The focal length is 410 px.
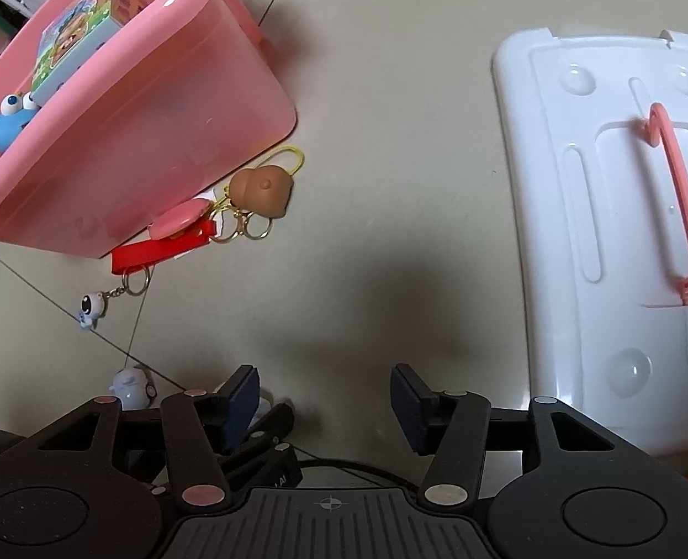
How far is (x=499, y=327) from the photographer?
222 mm

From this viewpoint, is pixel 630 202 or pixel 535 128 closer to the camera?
pixel 630 202

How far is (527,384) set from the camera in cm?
21.1

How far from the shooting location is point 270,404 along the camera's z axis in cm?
25.9

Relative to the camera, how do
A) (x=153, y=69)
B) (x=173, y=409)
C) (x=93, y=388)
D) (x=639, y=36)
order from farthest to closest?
(x=93, y=388)
(x=639, y=36)
(x=153, y=69)
(x=173, y=409)

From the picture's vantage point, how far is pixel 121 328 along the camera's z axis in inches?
12.50

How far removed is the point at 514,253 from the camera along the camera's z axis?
22.7 centimetres

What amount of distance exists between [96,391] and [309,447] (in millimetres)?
215

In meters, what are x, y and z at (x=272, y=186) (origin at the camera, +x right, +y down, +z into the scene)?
(-0.046, -0.060, 0.261)

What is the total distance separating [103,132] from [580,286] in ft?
0.915

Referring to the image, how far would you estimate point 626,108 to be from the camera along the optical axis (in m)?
0.200

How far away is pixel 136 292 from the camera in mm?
318

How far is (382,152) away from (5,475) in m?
0.263

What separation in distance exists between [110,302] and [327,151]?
231 mm

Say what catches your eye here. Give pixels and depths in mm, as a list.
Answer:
- white lid (638, 223): 191 mm

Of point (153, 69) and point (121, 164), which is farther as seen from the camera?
point (121, 164)

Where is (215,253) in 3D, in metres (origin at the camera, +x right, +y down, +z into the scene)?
(-0.095, -0.019, 0.296)

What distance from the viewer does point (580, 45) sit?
0.706ft
